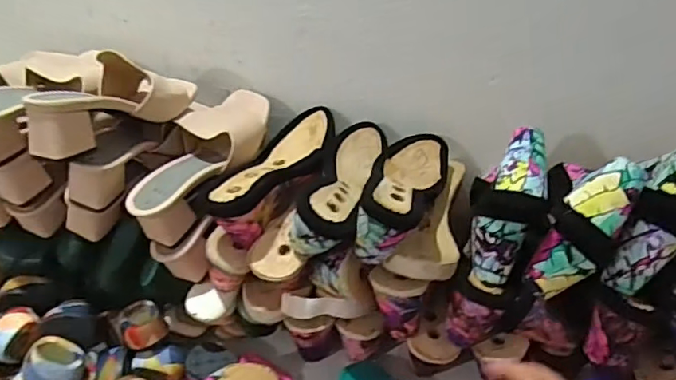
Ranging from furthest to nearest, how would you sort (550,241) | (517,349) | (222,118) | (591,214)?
(222,118) > (517,349) > (550,241) > (591,214)

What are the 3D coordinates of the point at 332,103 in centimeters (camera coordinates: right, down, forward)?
(-0.7, -11.2, 71.1)

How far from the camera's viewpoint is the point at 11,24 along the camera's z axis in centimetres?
76.0

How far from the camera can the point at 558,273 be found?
1.781 feet

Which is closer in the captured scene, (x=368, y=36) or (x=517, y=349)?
(x=517, y=349)

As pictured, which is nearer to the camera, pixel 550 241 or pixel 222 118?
pixel 550 241

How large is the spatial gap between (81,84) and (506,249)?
506 mm

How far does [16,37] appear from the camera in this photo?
76.9cm

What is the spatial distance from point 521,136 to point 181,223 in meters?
0.38

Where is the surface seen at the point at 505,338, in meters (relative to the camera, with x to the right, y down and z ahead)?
(0.188, 0.166, 0.613)

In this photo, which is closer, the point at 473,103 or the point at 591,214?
the point at 591,214

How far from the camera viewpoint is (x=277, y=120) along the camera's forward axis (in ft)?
2.41

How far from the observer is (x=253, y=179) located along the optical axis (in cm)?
60.8

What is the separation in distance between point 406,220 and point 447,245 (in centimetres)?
12.3

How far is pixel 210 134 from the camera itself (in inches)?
24.94

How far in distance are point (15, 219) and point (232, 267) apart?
11.49 inches

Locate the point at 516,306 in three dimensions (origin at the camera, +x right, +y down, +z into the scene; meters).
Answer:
(0.188, 0.122, 0.577)

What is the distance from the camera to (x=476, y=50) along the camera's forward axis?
26.36 inches

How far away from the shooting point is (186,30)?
705 millimetres

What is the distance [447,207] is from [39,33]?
1.972ft

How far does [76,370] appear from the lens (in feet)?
2.04

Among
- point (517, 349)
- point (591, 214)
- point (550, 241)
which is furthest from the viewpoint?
point (517, 349)

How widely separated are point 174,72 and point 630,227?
1.899 feet
